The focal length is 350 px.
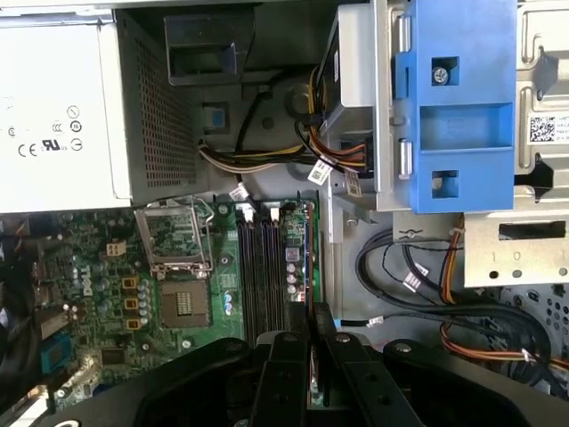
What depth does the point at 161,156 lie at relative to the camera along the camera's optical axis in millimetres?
191

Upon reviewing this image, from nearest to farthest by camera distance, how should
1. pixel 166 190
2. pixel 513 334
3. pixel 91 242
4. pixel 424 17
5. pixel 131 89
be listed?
pixel 424 17 → pixel 131 89 → pixel 166 190 → pixel 513 334 → pixel 91 242

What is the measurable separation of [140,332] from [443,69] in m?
0.300

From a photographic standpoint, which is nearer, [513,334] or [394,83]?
[394,83]

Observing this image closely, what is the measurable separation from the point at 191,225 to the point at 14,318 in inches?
5.34

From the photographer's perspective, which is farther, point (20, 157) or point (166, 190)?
point (166, 190)

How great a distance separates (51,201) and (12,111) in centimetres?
4.0

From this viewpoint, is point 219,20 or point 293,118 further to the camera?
point 293,118

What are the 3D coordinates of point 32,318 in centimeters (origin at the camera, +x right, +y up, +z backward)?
(-18.3, -7.6, -25.1)

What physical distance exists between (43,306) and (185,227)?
0.141 meters

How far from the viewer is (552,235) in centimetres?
15.0

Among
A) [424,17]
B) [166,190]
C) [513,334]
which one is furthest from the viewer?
[513,334]

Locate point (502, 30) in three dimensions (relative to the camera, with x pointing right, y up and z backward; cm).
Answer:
(8.3, 6.9, -13.3)

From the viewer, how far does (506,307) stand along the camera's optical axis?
0.254m

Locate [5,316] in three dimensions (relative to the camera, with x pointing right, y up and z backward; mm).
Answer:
(-184, -68, -229)

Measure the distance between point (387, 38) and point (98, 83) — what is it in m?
0.120

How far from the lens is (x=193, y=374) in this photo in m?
0.095

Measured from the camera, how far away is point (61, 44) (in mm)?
145

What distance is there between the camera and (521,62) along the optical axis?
0.143 meters

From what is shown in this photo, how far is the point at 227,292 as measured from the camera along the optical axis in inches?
11.86

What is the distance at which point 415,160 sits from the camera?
0.139 metres

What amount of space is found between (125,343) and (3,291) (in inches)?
4.35

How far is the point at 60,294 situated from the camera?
11.89 inches
